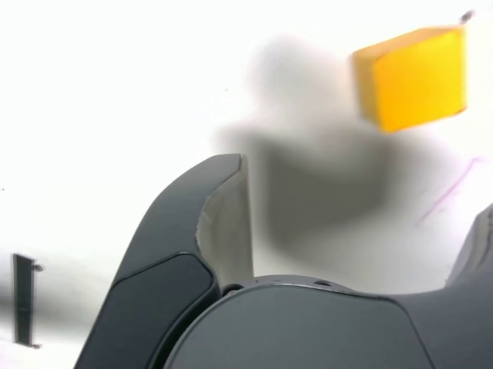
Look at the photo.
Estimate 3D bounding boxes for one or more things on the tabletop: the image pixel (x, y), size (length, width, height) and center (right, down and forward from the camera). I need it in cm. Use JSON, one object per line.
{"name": "yellow block", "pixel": [415, 78], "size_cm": [4.2, 4.0, 4.2], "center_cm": [8.3, -5.8, 16.1]}

